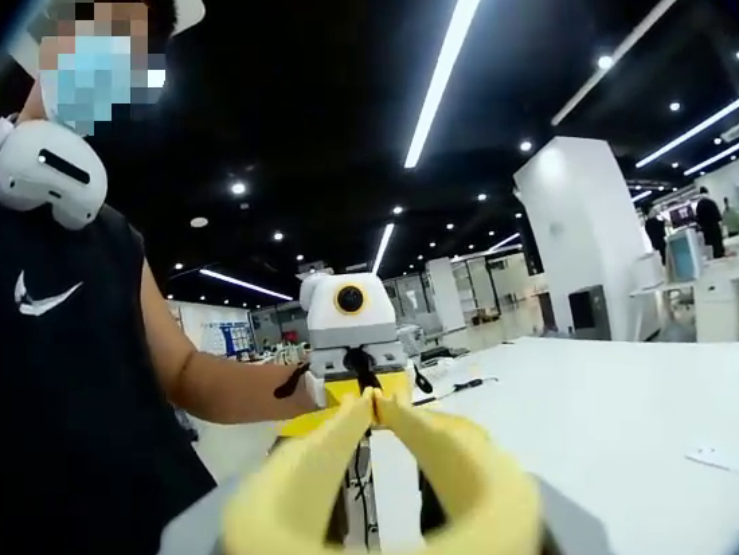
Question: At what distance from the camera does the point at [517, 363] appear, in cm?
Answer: Approximately 125.7 cm.

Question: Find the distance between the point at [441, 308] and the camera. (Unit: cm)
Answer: About 590.3 cm.

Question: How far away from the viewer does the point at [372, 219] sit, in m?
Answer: Its depth is about 4.231 m.

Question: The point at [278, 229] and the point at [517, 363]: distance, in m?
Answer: Best guess: 3.593 m.

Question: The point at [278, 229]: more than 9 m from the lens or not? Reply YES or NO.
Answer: NO.

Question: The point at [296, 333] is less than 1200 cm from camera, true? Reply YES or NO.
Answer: YES.

